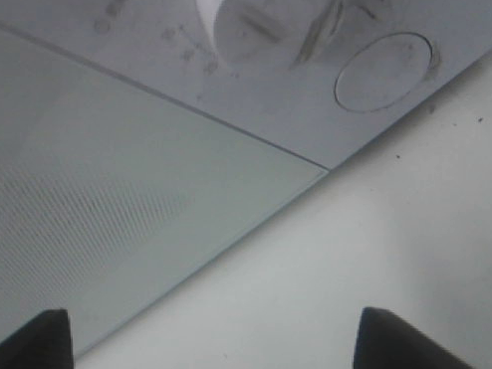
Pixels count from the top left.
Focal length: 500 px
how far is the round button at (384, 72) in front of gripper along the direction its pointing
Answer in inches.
approx. 3.3 inches
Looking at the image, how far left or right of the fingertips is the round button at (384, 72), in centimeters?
right 6.4 centimeters
